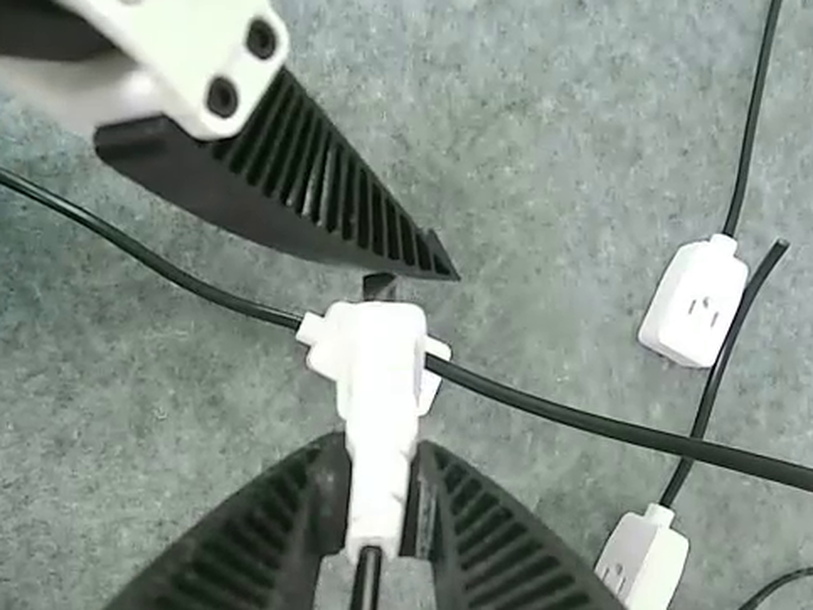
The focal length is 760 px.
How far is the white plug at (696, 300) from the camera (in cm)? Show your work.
True size ≈ 5.8 cm
Edges: (671, 358), (724, 236)
Size in pixels = √((724 − 671)² + (358 − 236)²) = 133 px
Distance from the camera = focal length × true size / size in pixels = 760 × 5.8 / 133 = 33.1 cm
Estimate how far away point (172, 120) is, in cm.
10.0
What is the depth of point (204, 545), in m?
0.10
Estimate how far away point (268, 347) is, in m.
0.29
